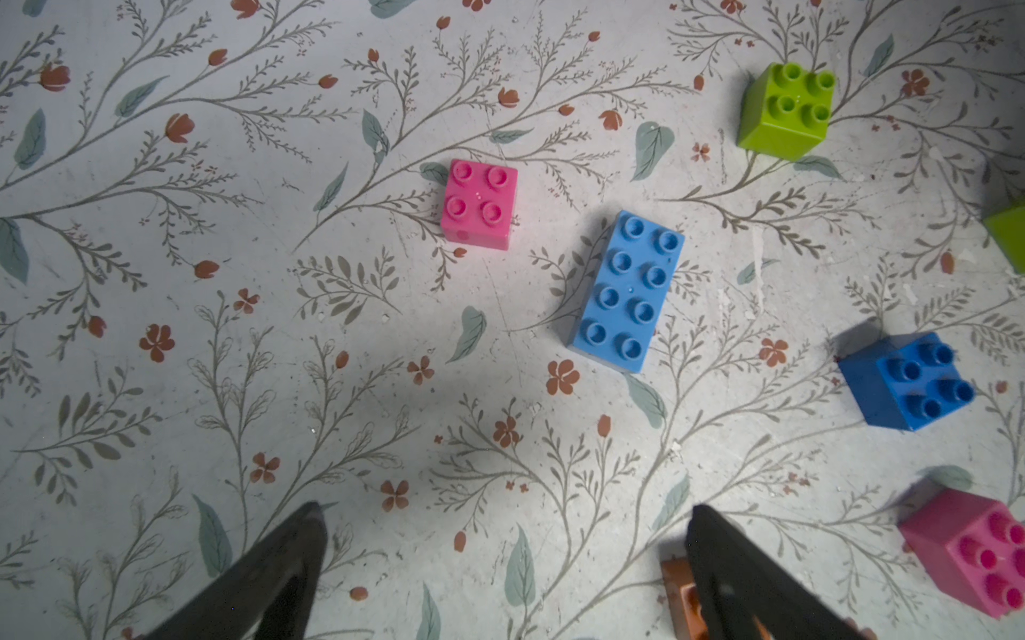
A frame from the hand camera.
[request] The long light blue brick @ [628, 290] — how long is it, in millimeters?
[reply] About 64 mm.
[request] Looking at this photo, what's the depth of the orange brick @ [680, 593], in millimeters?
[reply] About 147 mm.
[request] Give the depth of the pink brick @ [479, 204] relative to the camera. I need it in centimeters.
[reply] About 16.4 cm.
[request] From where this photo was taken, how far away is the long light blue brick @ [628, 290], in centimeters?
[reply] About 16.0 cm.
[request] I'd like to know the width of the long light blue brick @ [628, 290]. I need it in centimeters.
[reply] About 3.2 cm.
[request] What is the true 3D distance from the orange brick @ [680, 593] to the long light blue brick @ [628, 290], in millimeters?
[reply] About 119 mm.
